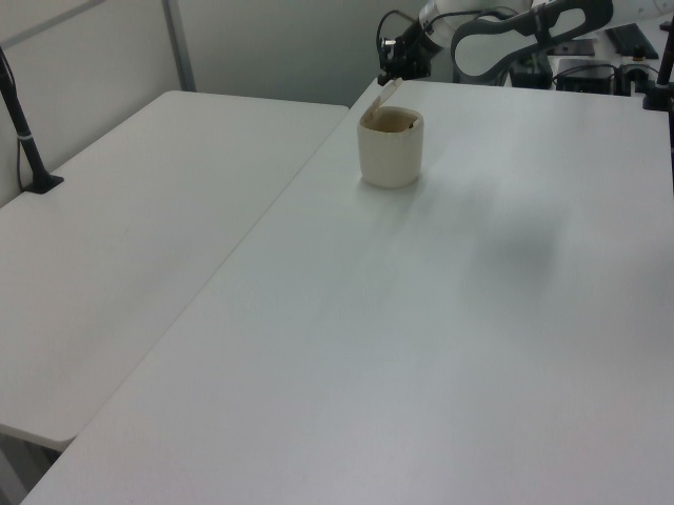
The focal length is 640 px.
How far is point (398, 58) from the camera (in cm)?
124.9
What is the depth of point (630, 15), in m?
0.933
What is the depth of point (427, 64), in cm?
127.2
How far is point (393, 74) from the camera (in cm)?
129.5
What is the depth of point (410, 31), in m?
1.198
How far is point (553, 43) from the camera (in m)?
0.976
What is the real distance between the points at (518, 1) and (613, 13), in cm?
18.1
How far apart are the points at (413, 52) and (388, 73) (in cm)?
9.7
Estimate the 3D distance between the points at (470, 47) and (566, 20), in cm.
15.0
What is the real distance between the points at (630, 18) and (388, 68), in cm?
47.7
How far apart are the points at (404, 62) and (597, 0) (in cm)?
41.8
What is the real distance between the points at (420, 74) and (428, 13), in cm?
15.8
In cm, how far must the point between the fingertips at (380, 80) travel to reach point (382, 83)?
1.3
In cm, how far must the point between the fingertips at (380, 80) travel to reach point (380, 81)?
1.6
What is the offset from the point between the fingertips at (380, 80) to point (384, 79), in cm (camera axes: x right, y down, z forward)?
0.7, 0.4, -2.1
